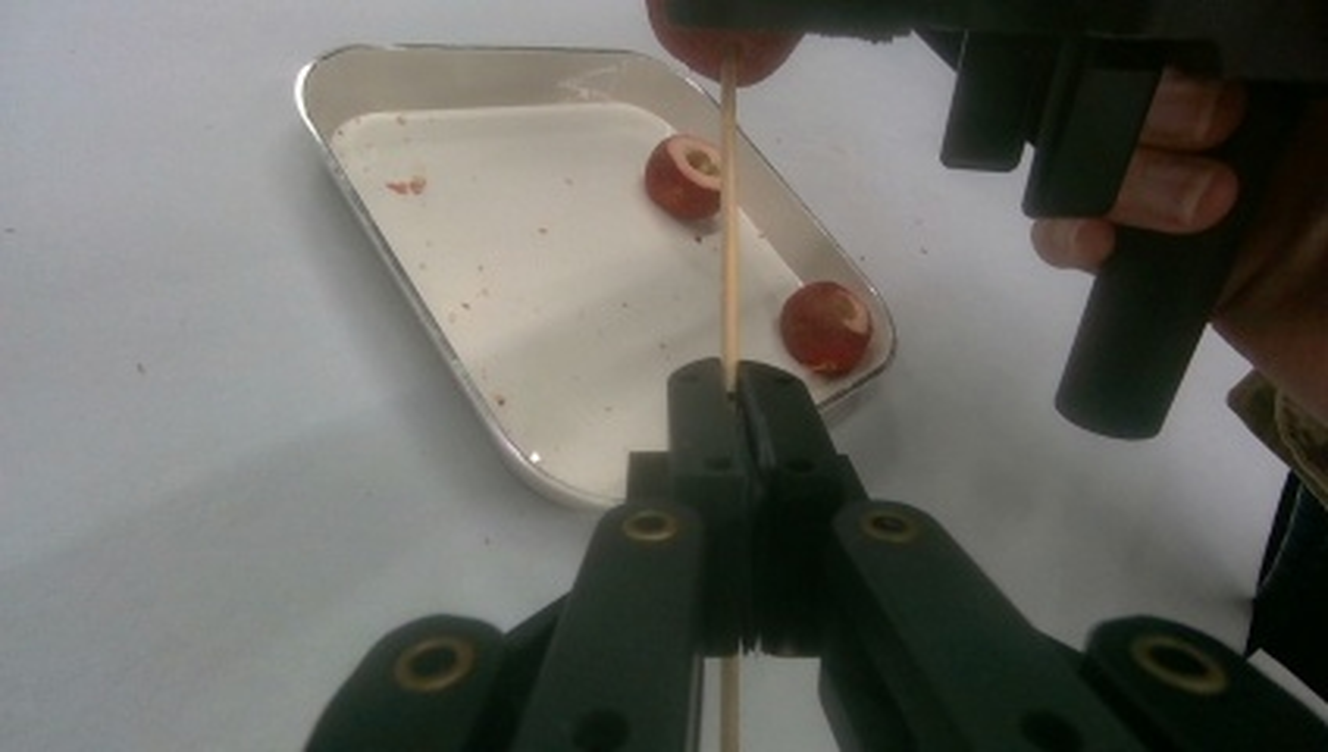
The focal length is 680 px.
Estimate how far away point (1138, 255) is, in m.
0.162
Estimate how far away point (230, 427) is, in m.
0.134
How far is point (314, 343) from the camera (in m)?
0.152
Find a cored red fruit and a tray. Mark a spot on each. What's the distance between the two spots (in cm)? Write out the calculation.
Cored red fruit: at (822, 318), depth: about 21.2 cm
Tray: at (487, 142), depth: about 21.2 cm
Gap in the image plane: about 11.8 cm
Depth gap = 21.2 - 21.2 = 0.0 cm
Distance = sqrt(gap in the image plane^2 + depth gap^2) = sqrt(11.8^2 + 0.0^2) = 11.8 cm
